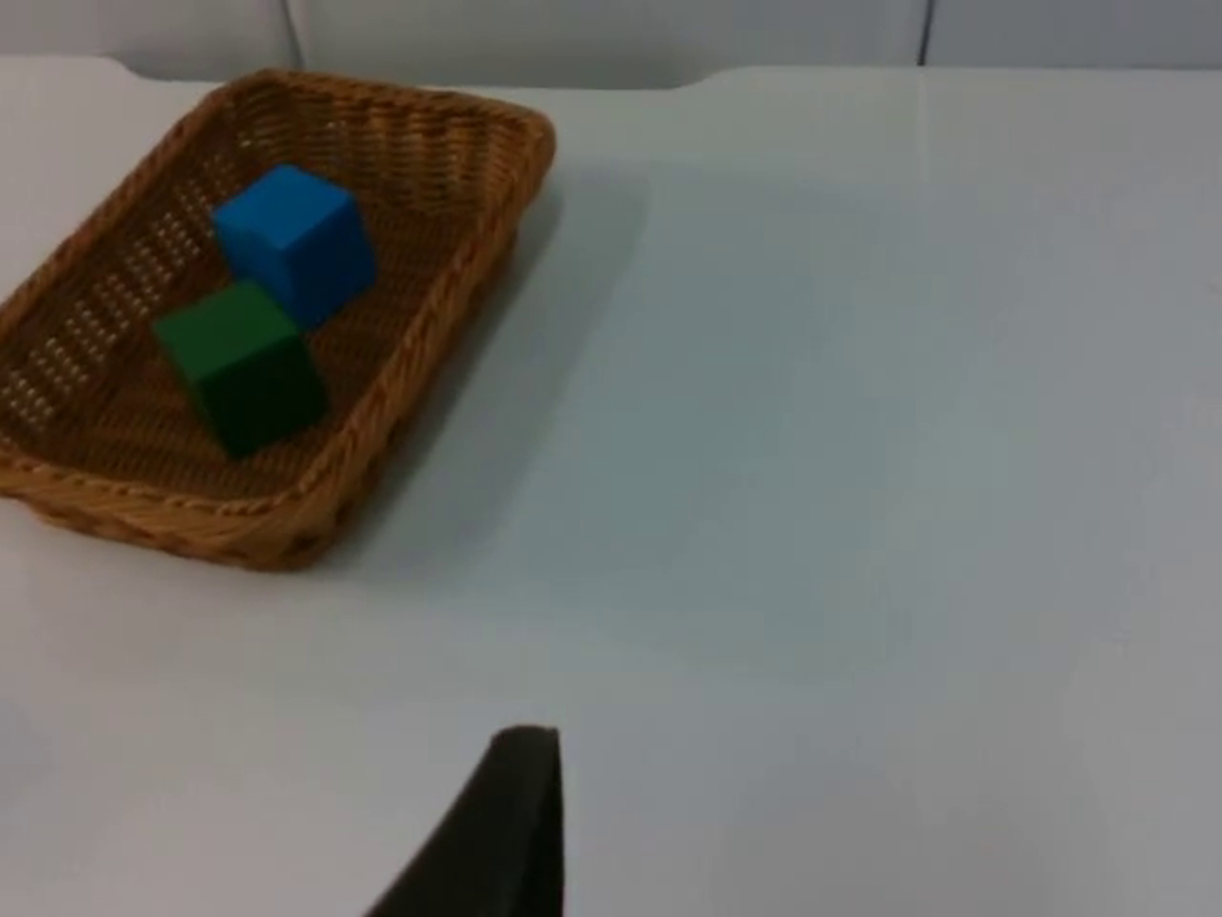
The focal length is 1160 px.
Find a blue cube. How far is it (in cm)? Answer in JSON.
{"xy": [291, 234], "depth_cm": 54.4}
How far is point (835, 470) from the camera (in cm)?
51.4
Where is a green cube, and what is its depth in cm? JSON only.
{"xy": [239, 354], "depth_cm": 49.0}
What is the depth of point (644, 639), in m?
0.46
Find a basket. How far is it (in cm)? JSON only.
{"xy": [107, 449], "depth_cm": 53.0}
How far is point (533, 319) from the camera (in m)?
0.59
